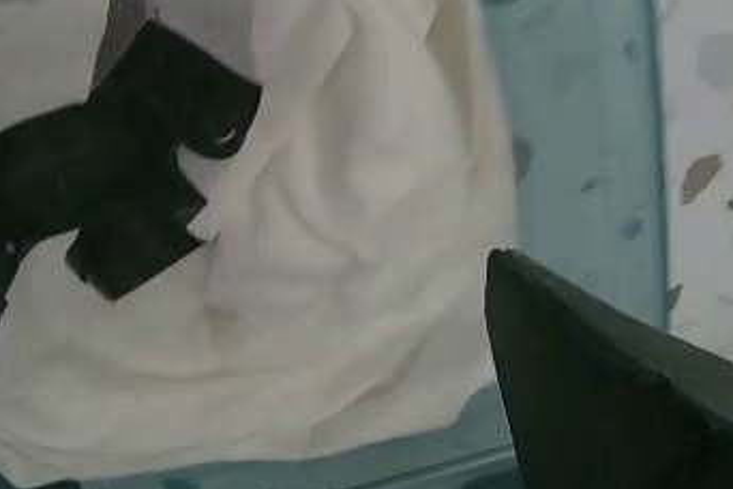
> Would advancing the gripper 10 centimetres along its pointing direction leave the fingertips short of the point level with the crumpled white t-shirt at (316, 142)? Write 1 for yes and 0 for no.
0
> Which way — left or right — should the gripper slide to line up with the crumpled white t-shirt at (316, 142)?
right
